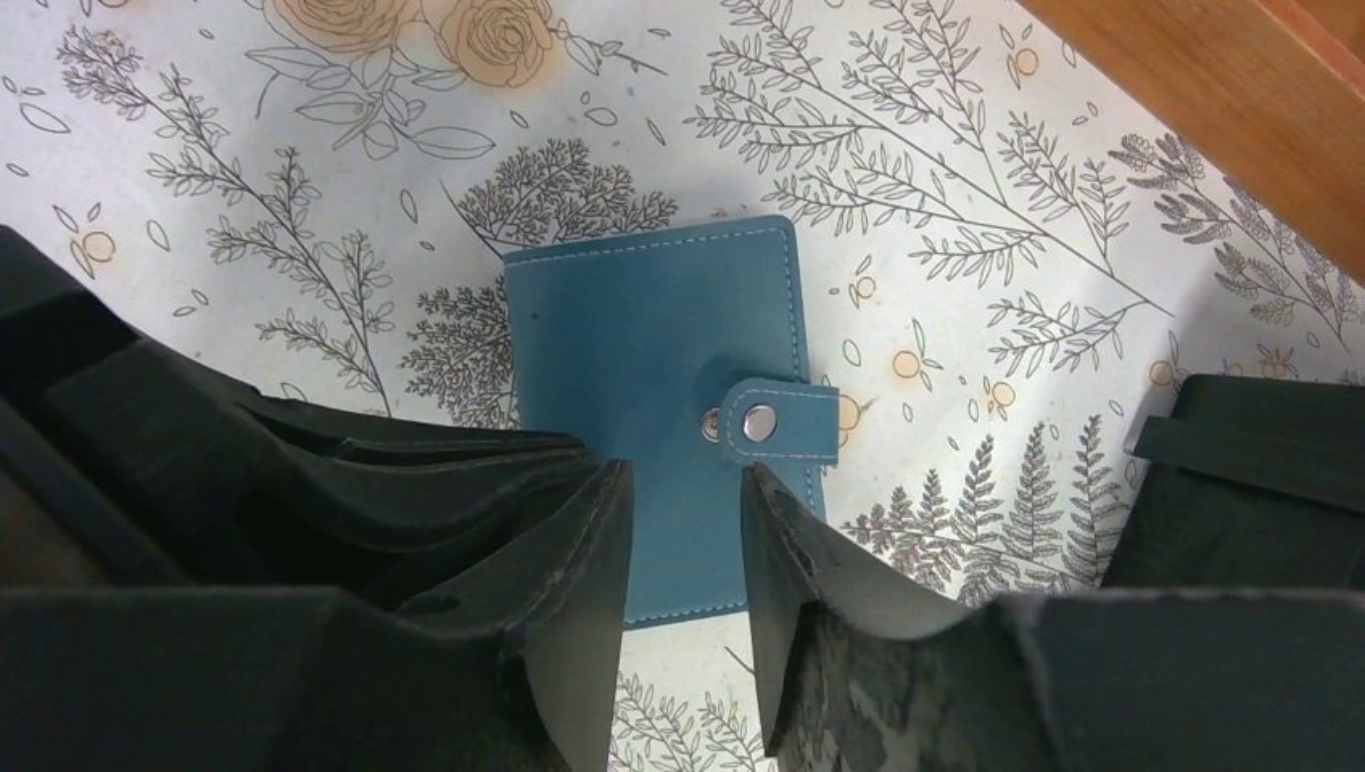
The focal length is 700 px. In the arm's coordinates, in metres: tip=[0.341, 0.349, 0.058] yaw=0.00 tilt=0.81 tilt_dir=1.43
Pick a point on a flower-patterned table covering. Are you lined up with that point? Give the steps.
Flower-patterned table covering: pixel (287, 161)
Going straight down, the gripper lands at: (669, 455)
Offset right in the image ≈ -0.097 m
Offset up in the image ≈ 0.077 m
Image right, in the arm's axes = (cos(yaw), sin(yaw)) = (cos(0.00), sin(0.00)) = (1.000, 0.000)
Image up, in the arm's axes = (-sin(yaw), cos(yaw)) = (0.000, 1.000)
Move = offset right × image right + offset up × image up = -0.097 × (1.000, 0.000) + 0.077 × (0.000, 1.000) = (-0.097, 0.077) m
New position = tip + move = (0.341, 0.349) + (-0.097, 0.077) = (0.244, 0.426) m
Distance to move = √((-0.097)² + 0.077²) = 0.124 m
Lined up (within 0.02 m)? 0.124 ≥ 0.02, so no
